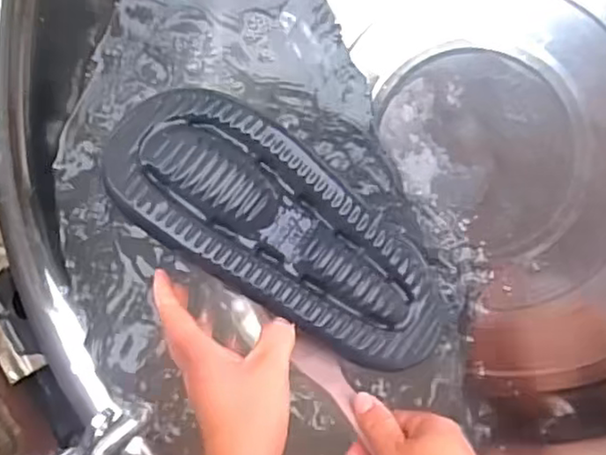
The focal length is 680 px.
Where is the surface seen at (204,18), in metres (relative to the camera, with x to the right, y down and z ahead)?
(-0.074, -0.157, 0.505)

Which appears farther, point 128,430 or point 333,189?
point 333,189

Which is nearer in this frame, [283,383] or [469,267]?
[283,383]

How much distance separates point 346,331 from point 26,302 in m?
0.253

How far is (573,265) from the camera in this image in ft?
1.500

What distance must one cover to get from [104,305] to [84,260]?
1.51 inches

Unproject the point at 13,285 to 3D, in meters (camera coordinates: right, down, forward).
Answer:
(-0.228, 0.045, 0.524)

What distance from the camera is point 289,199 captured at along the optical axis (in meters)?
0.476

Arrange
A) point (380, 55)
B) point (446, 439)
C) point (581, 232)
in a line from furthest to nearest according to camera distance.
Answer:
1. point (380, 55)
2. point (581, 232)
3. point (446, 439)

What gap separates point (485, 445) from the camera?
1.681 feet

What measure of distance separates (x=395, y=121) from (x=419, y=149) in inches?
1.07

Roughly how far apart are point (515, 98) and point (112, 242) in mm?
312

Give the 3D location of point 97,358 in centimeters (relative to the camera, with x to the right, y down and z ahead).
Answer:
(-15.8, 10.1, 51.5)

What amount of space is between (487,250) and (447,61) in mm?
134

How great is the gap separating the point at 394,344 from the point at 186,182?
182 millimetres

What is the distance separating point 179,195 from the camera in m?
0.459

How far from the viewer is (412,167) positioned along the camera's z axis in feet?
1.620

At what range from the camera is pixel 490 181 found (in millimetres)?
469

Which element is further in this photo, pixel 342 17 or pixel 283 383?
pixel 342 17

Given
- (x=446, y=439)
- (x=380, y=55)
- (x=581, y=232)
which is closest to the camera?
(x=446, y=439)

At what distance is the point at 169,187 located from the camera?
1.507 ft

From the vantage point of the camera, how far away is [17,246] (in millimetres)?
513

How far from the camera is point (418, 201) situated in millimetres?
492
